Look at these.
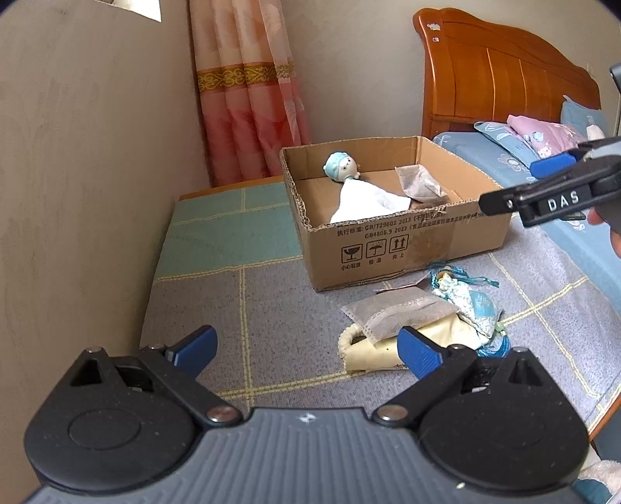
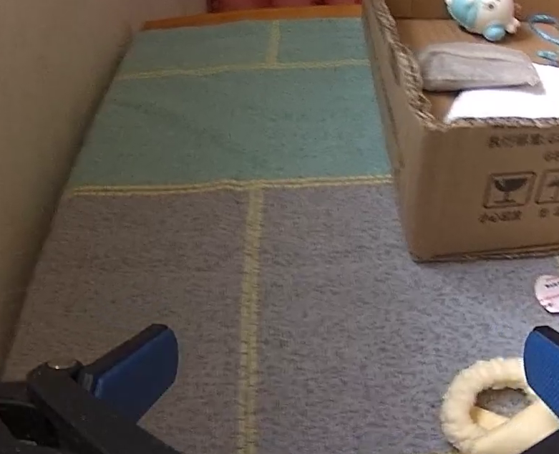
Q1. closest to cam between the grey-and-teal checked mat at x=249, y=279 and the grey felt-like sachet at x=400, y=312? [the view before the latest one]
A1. grey felt-like sachet

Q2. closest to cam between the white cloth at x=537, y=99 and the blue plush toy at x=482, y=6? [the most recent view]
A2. white cloth

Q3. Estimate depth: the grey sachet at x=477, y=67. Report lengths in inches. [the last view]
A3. 11

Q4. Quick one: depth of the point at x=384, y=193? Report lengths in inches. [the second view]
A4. 11

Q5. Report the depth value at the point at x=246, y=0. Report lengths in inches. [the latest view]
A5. 30

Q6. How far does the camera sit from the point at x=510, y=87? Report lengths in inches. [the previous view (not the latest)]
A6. 38

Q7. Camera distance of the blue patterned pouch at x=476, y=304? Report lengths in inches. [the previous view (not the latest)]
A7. 9

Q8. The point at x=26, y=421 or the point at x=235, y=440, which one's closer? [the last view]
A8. point at x=26, y=421

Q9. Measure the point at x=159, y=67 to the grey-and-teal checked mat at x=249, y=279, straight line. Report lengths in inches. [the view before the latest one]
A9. 17

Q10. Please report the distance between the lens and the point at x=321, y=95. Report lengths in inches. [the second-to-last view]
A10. 43

